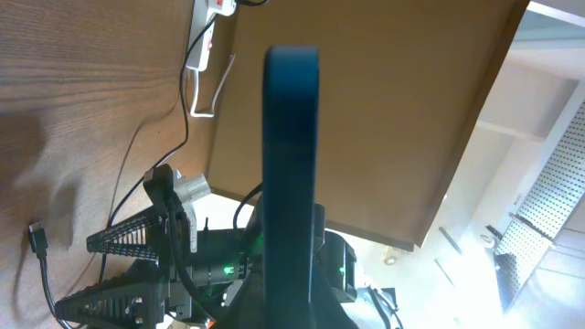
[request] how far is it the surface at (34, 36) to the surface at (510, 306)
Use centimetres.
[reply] Best guess: 261.7 cm.
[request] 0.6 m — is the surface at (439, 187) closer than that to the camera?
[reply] nope
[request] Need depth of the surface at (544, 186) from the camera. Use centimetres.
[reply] Approximately 196.9 cm.
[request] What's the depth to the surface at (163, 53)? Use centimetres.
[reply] 41.5 cm from the camera.
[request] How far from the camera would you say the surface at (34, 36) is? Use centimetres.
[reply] Approximately 20.4 cm.
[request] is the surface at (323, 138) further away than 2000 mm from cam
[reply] nope
